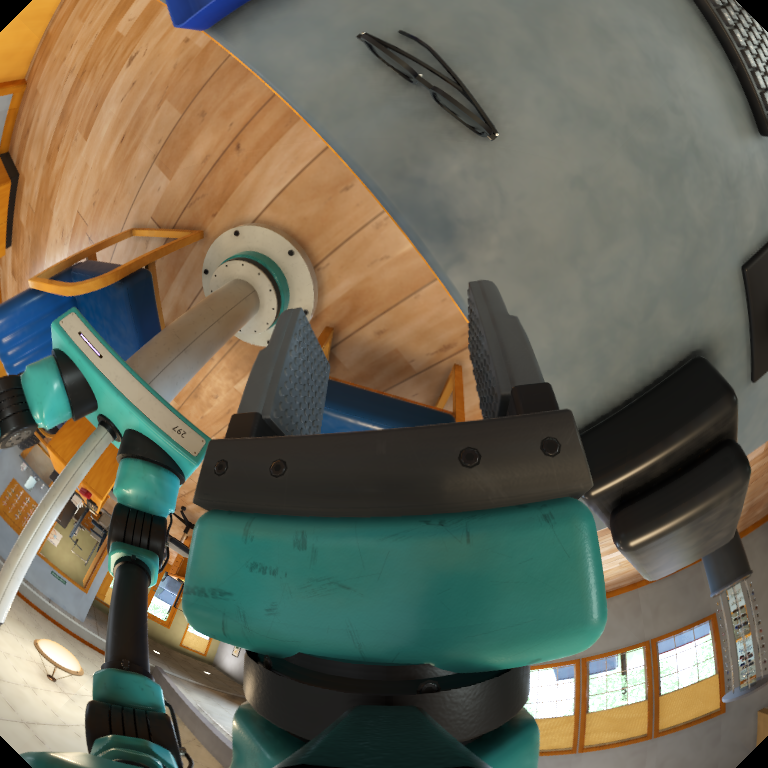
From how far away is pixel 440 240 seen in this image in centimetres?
26.0

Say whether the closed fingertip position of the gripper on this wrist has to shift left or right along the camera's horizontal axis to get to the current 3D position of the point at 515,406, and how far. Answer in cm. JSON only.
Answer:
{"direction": "right", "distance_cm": 3.0}

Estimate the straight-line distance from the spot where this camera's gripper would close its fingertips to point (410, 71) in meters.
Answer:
0.20

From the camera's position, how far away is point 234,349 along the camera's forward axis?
141.8 centimetres

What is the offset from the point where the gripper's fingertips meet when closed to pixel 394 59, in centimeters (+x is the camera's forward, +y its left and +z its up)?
(0.7, -0.5, 20.6)

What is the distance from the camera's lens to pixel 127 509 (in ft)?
1.50

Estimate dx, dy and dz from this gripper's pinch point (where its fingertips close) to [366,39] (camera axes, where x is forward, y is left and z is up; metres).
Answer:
(-0.003, 0.015, 0.224)

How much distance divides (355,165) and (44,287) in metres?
1.20

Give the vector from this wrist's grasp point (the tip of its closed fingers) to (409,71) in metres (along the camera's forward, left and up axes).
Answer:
(0.014, -0.015, 0.199)

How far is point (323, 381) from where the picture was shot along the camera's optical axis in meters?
0.14

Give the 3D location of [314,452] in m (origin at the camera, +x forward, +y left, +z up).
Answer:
(0.070, 0.016, -0.016)

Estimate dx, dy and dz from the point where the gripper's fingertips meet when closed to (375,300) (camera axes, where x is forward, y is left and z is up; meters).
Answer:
(1.030, 0.035, 0.293)

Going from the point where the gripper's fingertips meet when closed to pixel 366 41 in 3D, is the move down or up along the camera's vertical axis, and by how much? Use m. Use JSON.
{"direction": "up", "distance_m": 0.228}

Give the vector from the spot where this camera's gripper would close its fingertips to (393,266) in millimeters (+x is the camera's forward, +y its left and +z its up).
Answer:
(936, -31, 396)

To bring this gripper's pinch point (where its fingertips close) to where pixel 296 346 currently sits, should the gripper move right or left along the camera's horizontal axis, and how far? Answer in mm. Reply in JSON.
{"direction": "left", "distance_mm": 35}

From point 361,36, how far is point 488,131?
12.3 cm

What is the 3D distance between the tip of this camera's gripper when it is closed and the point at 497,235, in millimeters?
189

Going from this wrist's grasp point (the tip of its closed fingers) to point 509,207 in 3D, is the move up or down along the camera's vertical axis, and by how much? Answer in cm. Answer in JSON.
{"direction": "up", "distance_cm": 13.1}

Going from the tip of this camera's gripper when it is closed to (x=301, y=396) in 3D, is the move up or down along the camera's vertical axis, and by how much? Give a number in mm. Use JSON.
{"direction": "down", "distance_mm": 28}
